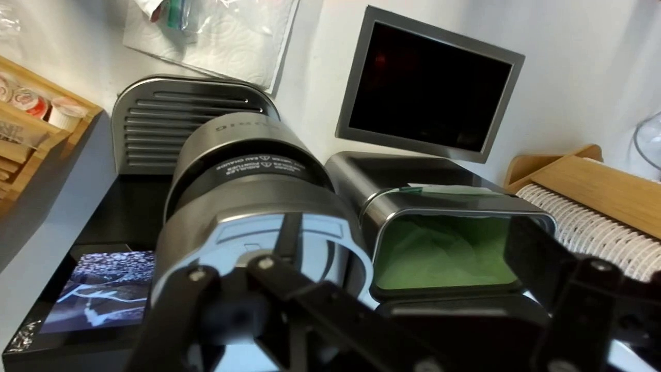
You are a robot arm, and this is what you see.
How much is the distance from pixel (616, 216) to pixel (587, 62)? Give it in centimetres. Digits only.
29.2
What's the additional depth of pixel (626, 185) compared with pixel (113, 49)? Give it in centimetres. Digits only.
13.1
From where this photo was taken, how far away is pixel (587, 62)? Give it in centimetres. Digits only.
66.8
